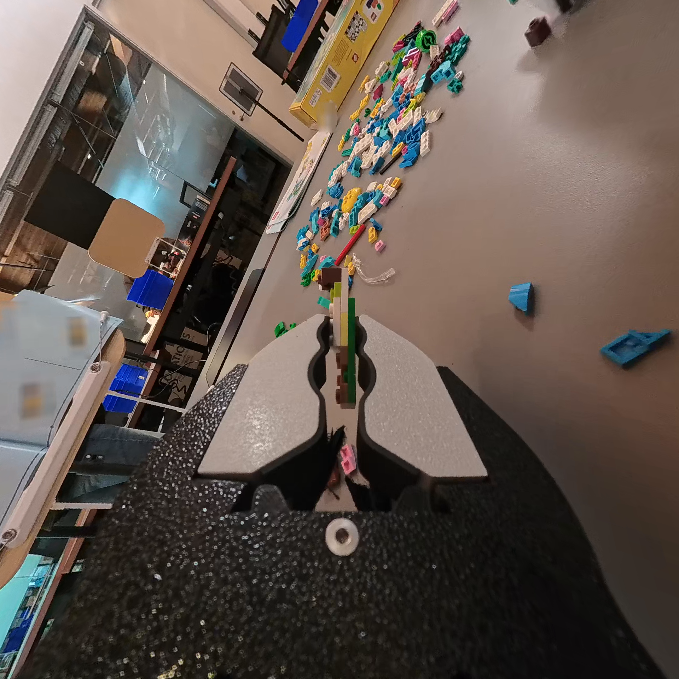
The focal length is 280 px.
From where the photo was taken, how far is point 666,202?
0.100 metres

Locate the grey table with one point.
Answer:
(514,184)

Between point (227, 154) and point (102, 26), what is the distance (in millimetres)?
1443

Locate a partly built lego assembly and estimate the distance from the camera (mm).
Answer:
(345, 341), 123 mm

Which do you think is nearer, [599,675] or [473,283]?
[599,675]

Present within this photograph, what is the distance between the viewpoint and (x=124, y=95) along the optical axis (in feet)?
9.885

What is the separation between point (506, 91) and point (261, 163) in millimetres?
4338

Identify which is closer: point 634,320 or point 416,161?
point 634,320

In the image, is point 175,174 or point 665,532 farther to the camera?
point 175,174

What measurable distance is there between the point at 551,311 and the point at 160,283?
6.262 ft

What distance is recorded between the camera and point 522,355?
0.120 m

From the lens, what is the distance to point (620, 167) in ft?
0.381

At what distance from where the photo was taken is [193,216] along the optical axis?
156.2 centimetres

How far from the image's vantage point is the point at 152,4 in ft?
9.734

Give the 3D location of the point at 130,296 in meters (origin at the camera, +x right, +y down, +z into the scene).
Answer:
(-1.168, -0.242, 1.591)

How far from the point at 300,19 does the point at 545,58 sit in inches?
104.37

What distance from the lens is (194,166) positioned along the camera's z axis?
11.199 ft

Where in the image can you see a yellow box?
(345, 55)

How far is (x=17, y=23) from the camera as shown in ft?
8.277

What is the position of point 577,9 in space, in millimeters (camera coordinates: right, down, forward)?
(136, -189, 163)
